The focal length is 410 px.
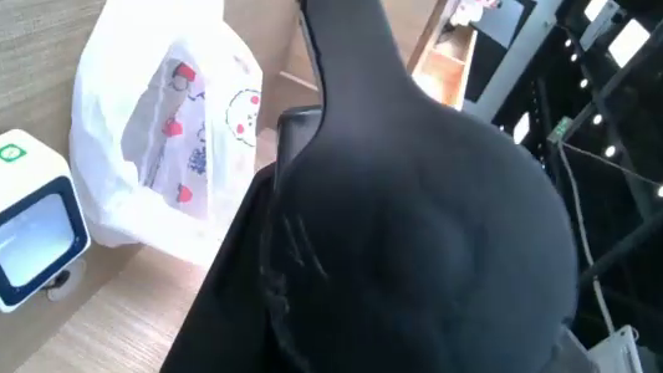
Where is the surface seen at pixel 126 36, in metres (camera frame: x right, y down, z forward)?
(-0.171, -0.125, 0.329)

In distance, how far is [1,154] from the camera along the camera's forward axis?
0.953 feet

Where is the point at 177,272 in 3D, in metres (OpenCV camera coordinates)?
(-0.237, 0.133, 0.606)

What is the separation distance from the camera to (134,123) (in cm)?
47.1

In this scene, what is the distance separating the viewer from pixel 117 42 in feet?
1.078

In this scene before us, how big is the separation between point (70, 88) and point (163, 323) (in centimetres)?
33.5

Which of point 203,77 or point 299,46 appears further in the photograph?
point 299,46

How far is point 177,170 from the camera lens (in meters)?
0.547

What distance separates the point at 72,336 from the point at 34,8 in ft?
1.287

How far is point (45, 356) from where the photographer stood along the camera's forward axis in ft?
1.506

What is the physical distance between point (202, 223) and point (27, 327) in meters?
0.232

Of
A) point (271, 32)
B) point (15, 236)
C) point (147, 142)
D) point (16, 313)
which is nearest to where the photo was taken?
point (15, 236)

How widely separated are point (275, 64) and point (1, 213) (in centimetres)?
62.1

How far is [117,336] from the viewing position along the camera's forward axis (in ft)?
1.655

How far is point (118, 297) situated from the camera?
0.543 metres

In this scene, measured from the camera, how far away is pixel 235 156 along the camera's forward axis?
50.9 cm

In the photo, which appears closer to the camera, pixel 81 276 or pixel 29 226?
pixel 29 226

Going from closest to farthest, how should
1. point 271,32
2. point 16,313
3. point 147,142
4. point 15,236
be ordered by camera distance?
point 15,236
point 16,313
point 147,142
point 271,32

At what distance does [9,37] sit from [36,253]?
0.542 feet

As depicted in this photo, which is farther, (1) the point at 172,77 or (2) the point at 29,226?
(1) the point at 172,77

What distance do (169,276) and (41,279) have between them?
27.8 centimetres

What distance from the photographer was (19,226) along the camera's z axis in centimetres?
28.9

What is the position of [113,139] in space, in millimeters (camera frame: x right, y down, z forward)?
(-192, -41, 347)
